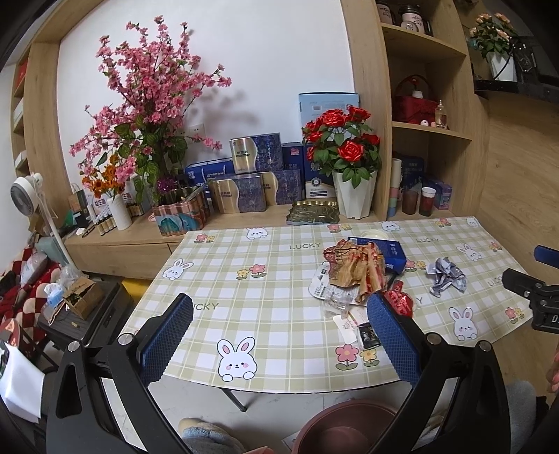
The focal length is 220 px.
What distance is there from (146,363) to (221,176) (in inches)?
37.47

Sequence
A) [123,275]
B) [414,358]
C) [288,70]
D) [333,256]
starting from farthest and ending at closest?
[123,275]
[288,70]
[333,256]
[414,358]

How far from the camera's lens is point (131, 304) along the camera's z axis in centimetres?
91.5

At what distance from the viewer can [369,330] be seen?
33.5 centimetres

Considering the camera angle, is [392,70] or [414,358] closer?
[414,358]

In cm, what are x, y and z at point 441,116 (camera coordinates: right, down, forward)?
(66.7, -47.3, 58.7)

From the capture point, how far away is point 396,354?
7.4cm

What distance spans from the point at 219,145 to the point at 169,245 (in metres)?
0.49

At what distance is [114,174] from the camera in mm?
872

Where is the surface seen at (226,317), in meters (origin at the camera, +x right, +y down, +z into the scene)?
(-0.110, 0.183, 0.425)

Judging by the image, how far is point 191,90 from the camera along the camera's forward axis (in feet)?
2.66

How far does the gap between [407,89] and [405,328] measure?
1.12 metres

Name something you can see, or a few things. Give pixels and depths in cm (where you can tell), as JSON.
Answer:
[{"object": "wrapper", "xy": [354, 269], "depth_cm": 41.4}, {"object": "white fan", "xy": [26, 195]}]

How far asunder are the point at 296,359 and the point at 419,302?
0.977 feet

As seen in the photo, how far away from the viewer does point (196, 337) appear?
1.248 ft

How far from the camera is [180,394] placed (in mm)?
630

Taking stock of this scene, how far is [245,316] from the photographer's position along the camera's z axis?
16.78 inches

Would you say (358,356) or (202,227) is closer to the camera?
(358,356)
